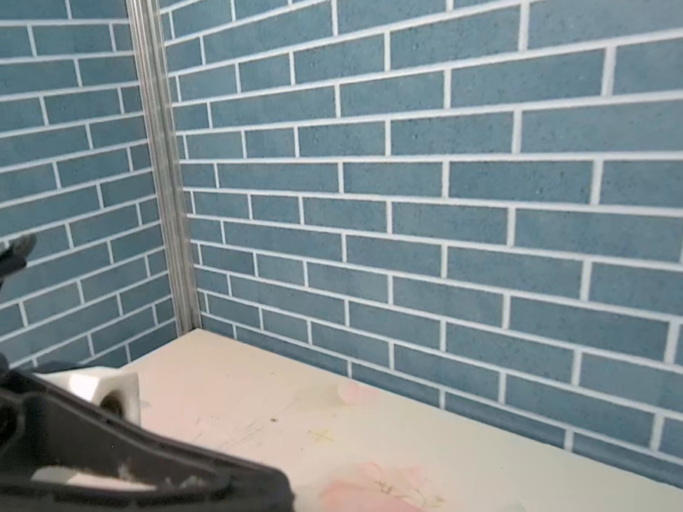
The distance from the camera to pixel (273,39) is 64.9cm.
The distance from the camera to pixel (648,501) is 49.9cm.
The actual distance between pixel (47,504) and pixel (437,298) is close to 56.0cm.
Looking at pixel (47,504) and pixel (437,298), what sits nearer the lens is pixel (47,504).
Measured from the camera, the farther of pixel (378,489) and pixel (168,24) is pixel (168,24).
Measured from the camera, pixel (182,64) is 74.3cm away.
